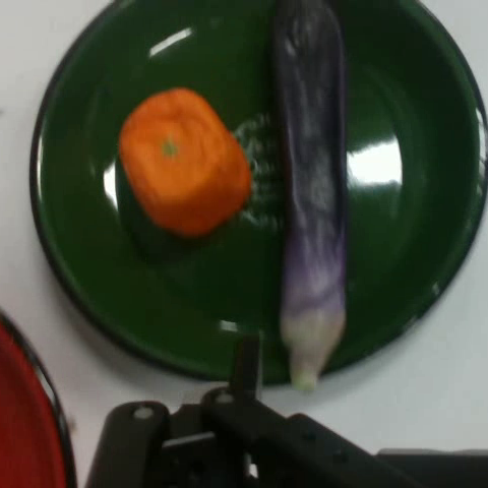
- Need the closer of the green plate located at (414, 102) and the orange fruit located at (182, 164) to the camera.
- the orange fruit
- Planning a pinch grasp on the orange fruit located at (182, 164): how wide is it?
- 5.4cm
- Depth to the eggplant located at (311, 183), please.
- 28.7cm
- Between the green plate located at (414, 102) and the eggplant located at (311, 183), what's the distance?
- 8.3cm
